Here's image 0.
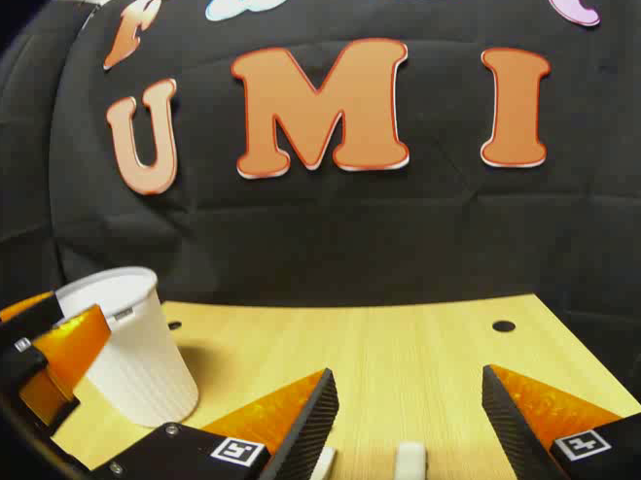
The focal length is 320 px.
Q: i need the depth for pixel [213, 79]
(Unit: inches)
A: around 20.6 in
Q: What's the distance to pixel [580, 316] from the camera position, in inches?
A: around 22.1 in
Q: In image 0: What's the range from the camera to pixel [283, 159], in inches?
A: around 22.3 in
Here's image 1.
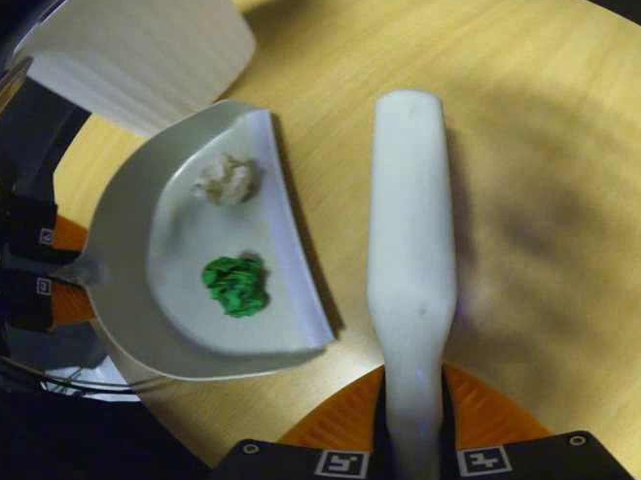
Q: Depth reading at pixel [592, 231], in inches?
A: around 5.0 in
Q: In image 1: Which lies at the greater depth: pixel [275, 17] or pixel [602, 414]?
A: pixel [275, 17]
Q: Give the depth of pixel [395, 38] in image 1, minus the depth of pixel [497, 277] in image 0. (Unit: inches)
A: -15.8 in
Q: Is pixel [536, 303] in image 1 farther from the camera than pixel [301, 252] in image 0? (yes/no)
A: no
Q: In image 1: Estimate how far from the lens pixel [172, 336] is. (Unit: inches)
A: around 8.4 in
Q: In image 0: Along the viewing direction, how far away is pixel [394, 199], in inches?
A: around 22.7 in
